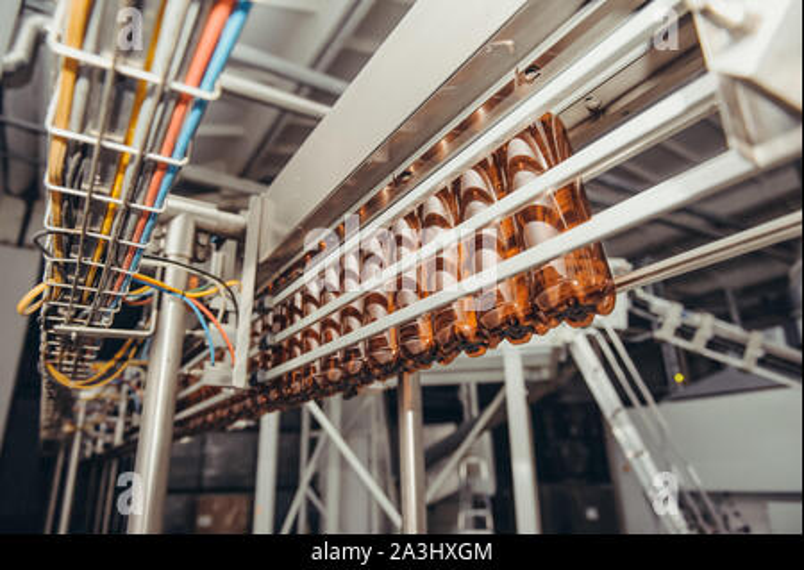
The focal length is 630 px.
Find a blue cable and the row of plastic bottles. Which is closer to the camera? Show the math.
Blue cable: pixel (197, 315), depth ≈ 137.7 cm
Row of plastic bottles: pixel (442, 272), depth ≈ 101.0 cm
Comparison: 101.0 < 137.7
Answer: row of plastic bottles
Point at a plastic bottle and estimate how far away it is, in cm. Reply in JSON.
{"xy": [552, 218], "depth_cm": 91.3}
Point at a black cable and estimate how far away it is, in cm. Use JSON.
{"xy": [201, 274], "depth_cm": 129.0}
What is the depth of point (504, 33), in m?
0.874
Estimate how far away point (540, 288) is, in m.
0.921
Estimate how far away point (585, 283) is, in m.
0.881
